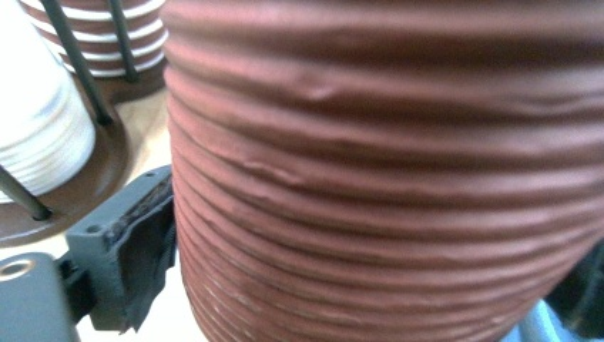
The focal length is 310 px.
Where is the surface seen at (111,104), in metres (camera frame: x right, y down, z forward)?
(-0.127, -0.044, 0.206)

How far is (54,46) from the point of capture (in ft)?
0.497

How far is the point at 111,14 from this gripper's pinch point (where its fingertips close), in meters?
0.157

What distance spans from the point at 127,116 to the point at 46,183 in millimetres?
70

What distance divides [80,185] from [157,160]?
45mm

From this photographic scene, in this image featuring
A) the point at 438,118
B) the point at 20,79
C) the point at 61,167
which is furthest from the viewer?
the point at 61,167

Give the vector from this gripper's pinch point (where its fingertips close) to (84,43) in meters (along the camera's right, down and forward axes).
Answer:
(-0.137, -0.082, 0.066)

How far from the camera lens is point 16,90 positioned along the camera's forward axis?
12.1cm

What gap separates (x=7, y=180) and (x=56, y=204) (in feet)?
0.139

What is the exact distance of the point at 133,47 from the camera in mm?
194

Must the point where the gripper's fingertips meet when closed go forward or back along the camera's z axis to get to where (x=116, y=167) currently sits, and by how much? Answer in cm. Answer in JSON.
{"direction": "forward", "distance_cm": 6.7}

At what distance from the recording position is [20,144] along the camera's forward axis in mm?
131

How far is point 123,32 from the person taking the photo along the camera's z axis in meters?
0.178

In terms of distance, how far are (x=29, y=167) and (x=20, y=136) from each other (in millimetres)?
20

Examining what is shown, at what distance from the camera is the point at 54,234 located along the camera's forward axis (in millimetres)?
161

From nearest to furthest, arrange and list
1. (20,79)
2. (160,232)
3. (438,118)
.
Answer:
(438,118)
(160,232)
(20,79)

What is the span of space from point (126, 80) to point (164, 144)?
5.1 centimetres

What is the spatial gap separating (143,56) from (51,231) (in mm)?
119

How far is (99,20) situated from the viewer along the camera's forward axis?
0.558ft

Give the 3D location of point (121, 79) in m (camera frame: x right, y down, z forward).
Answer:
(-0.122, -0.062, 0.207)

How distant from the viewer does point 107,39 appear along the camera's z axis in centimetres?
18.1

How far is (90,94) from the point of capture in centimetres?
16.8

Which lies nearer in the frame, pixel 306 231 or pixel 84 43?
pixel 306 231

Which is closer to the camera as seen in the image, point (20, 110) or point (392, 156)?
point (392, 156)

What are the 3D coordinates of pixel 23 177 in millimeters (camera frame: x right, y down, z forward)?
(-130, 3, 143)
